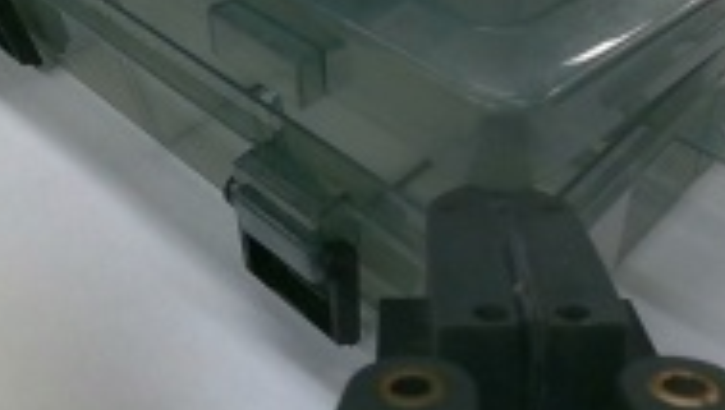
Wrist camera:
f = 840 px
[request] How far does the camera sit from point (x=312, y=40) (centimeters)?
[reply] The camera is 10.9cm from point (x=312, y=40).
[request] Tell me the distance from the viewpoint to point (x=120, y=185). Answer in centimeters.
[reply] I'd estimate 18.5cm.
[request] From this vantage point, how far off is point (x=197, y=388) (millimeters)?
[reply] Maybe 149mm.
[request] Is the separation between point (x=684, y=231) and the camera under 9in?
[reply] Yes
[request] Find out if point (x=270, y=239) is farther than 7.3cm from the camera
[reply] Yes
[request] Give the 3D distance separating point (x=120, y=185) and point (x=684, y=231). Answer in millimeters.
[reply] Straight line: 119mm.
